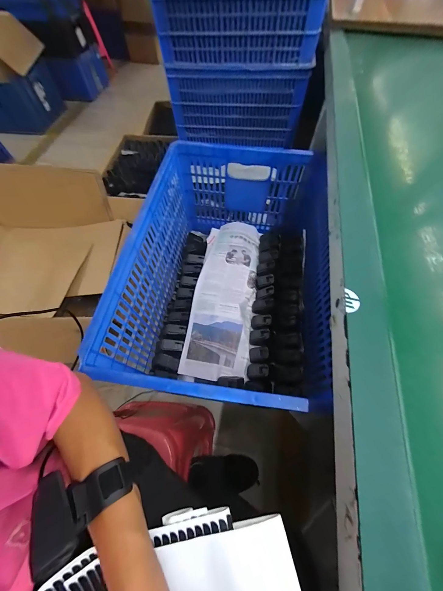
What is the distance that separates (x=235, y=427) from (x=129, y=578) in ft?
2.63

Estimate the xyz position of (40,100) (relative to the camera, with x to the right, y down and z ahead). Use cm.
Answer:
(-144.2, -155.2, 179.2)

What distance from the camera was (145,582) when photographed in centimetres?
19.0

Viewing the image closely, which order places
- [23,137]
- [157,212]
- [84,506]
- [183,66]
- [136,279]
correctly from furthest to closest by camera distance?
1. [23,137]
2. [183,66]
3. [157,212]
4. [136,279]
5. [84,506]

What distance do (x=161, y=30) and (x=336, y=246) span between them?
985 mm

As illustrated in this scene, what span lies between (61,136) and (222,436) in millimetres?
2401

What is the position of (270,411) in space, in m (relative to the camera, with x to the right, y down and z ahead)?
(0.204, 0.482, 0.937)

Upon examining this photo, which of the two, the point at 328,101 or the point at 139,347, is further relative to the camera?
the point at 328,101

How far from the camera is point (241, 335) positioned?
619mm

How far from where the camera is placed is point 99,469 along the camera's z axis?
234 millimetres

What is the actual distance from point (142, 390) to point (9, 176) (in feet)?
3.19

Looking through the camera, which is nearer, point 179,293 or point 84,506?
point 84,506

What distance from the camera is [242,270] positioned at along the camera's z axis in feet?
2.31

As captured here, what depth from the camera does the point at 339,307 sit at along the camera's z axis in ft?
1.13

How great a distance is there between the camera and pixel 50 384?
241 mm

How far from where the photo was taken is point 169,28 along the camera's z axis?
0.76m

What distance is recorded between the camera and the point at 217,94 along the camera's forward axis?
90.7 centimetres

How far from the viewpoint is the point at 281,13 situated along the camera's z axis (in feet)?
2.30

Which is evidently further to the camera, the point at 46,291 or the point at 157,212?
the point at 46,291

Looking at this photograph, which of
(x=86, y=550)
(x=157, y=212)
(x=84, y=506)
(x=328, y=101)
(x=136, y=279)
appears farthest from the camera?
(x=328, y=101)

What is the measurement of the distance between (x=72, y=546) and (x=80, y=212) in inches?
40.08

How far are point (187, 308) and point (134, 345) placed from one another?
204mm

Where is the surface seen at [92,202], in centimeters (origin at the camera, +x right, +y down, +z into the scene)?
(-50.7, -36.7, 88.7)
